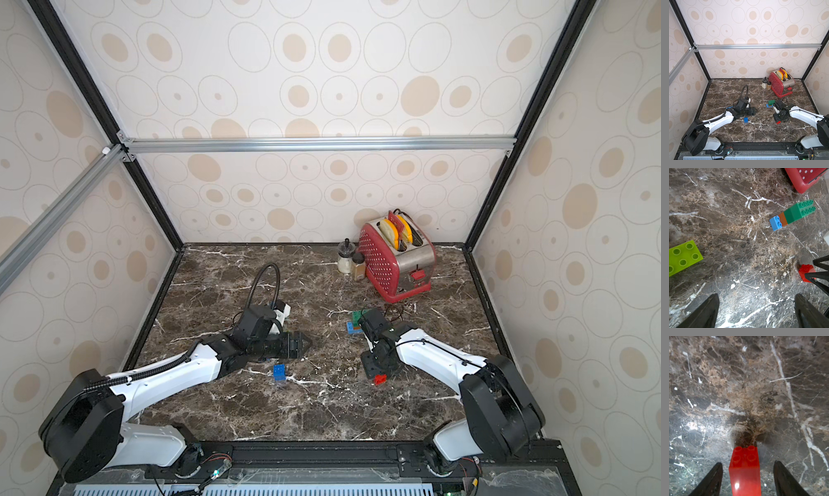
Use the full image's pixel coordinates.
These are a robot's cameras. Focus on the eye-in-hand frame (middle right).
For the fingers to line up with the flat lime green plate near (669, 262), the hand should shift 11.6 centimetres left.
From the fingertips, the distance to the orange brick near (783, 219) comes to 19.4 centimetres.
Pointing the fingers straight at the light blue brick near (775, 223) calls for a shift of 5.3 centimetres right and 3.6 centimetres up.
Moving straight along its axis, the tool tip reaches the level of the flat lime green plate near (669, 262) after 3.7 centimetres.
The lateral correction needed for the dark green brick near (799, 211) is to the right.
